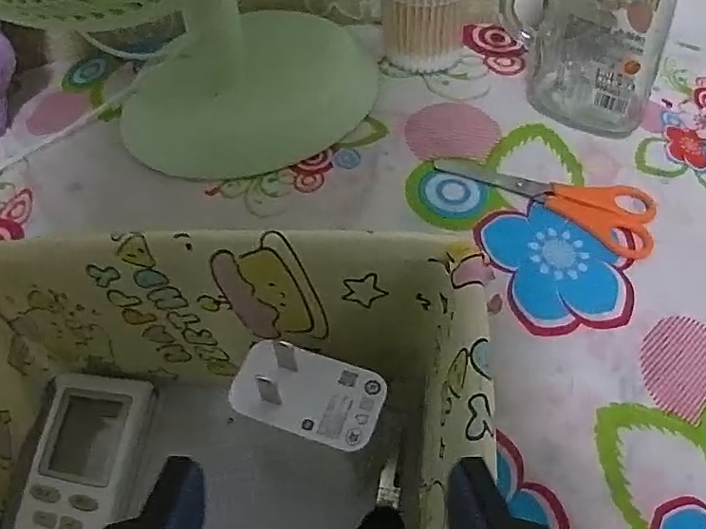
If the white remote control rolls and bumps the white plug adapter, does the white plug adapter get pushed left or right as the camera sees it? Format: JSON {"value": "right"}
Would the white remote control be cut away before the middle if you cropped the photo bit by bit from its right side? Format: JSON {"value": "no"}
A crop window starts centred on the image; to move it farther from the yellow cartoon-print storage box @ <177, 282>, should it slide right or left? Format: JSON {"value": "right"}
